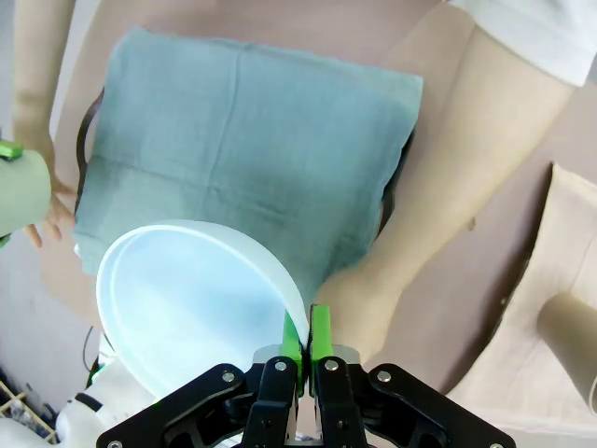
Question: I'm wondering how far pixel [90, 305] is from pixel [564, 148]. (in centimeters) No need to be exact.
Answer: 71

Question: Which has the larger depth value, pixel [314, 19] or pixel [36, 391]?
Answer: pixel [36, 391]

Question: which of pixel [335, 134] and pixel [90, 305] does the camera see from farther away
Answer: pixel [90, 305]

Question: Let me know the depth of pixel [564, 148]. (in centimeters) No need to be exact.
Answer: 31

Question: what depth is pixel [247, 153] at
(in centimeters) No need to be exact.
Answer: 37

Question: How far is pixel [548, 189] from where the picture was taken? (in centimeters) No need to be exact.
Answer: 32

